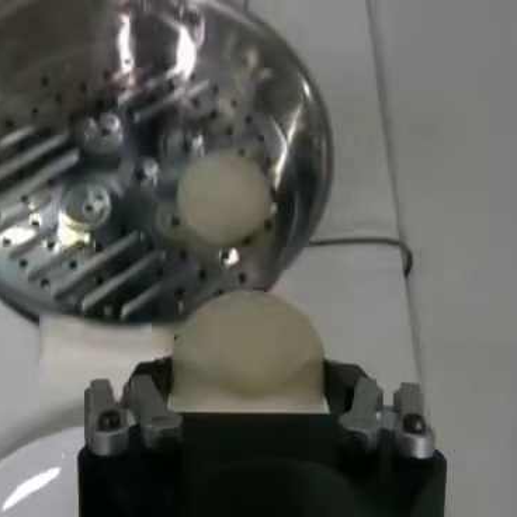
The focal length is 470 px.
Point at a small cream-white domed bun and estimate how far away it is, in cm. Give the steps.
Position in the image: (224, 200)
Opposite edges: (190, 230), (255, 165)
Size in the image = sqrt((255 - 190)^2 + (230 - 165)^2) = 92 px
Actual size ≈ 7.5 cm
Depth = focal length * actual size / size in the image = 470 * 7.5 / 92 = 38.3 cm
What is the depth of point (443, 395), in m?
0.53
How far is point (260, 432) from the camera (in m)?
0.16
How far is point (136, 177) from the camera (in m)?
0.40
